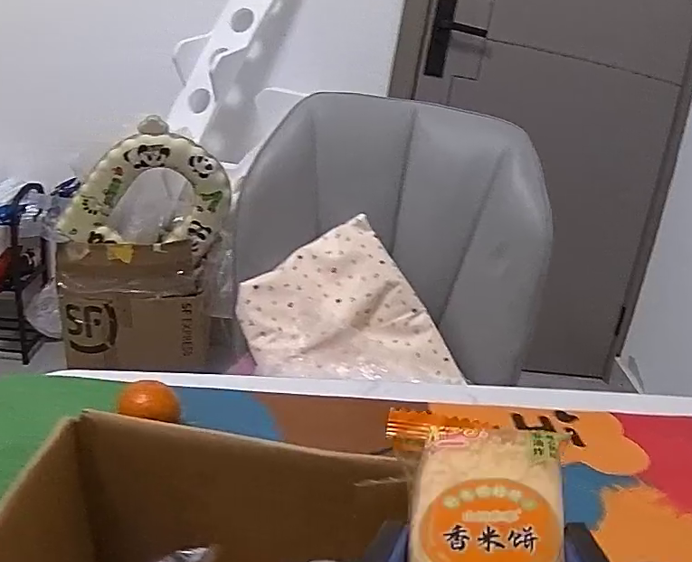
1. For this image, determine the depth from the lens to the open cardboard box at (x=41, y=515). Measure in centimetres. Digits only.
23.4
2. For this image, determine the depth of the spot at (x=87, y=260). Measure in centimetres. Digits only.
160.4
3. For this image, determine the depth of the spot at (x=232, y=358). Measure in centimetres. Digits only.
192.9
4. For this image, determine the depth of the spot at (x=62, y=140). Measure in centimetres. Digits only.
182.4
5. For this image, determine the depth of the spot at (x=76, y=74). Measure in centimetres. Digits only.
176.1
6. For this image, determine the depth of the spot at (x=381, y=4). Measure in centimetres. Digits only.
171.9
